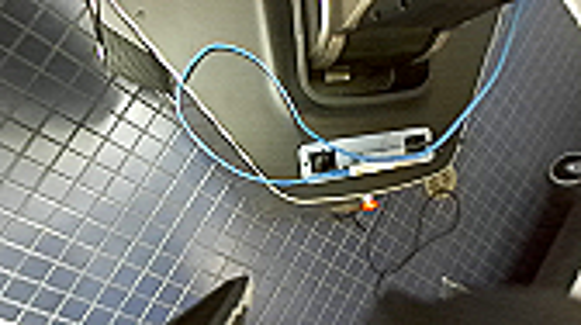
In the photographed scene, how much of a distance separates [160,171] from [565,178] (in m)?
1.286

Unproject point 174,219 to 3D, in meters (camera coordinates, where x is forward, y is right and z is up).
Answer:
(0.674, -0.243, -0.105)

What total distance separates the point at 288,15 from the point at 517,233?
115.4 cm

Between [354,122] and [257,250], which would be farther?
[257,250]

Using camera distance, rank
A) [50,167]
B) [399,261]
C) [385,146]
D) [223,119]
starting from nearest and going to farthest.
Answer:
[223,119] < [385,146] < [50,167] < [399,261]

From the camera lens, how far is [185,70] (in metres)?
0.354

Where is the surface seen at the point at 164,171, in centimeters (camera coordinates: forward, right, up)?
(65.6, -25.8, 0.0)

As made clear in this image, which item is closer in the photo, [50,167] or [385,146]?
[385,146]

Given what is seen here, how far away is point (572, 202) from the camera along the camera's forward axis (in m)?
1.139

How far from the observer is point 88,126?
0.595 m

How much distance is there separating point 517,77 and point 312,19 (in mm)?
966

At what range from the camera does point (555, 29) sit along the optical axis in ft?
3.386

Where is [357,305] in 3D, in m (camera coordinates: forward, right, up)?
(0.879, 0.203, -0.383)

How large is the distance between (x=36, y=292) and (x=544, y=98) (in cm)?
151.8

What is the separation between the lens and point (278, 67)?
39.2 centimetres

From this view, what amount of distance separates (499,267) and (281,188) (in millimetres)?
1057

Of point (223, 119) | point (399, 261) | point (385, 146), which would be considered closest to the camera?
point (223, 119)

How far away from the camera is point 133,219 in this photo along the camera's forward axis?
64.5 centimetres

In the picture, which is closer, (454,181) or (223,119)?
(223,119)

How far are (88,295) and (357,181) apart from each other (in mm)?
592

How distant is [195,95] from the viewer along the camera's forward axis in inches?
14.17

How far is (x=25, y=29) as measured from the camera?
543 mm

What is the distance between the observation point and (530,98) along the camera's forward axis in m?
1.026
